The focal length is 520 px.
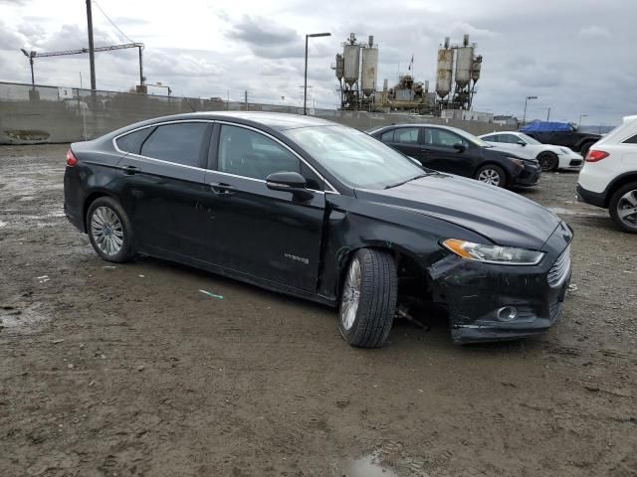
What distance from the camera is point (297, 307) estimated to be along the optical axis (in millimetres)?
4301

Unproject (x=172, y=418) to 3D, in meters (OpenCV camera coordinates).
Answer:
(-0.77, 0.95, 2.75)

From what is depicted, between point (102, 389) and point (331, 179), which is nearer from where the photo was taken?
point (102, 389)

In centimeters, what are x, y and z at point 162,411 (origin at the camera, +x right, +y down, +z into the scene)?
(-84, 94, 281)

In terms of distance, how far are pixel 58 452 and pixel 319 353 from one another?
166 centimetres

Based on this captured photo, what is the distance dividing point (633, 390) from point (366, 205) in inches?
79.1

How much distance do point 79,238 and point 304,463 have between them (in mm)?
4849

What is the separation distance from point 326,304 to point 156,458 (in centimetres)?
178

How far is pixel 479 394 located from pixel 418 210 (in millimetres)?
1230

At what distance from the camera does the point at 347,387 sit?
312cm

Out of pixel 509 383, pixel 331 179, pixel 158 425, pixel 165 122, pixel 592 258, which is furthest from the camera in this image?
pixel 592 258

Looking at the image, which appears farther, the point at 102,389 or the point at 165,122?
the point at 165,122

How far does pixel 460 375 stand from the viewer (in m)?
3.31

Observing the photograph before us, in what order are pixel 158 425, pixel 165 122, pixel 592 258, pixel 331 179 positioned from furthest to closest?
1. pixel 592 258
2. pixel 165 122
3. pixel 331 179
4. pixel 158 425

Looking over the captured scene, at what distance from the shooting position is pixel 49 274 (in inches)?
196

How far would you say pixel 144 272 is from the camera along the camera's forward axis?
5082 mm

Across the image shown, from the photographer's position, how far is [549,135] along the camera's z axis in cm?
2316

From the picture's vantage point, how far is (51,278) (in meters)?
4.87

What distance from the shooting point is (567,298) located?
467 centimetres

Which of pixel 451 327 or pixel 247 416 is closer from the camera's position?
pixel 247 416

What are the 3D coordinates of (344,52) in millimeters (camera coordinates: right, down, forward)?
(2722, -19260, 53844)

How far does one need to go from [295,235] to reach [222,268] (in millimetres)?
869

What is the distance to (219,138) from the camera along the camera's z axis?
4.46m
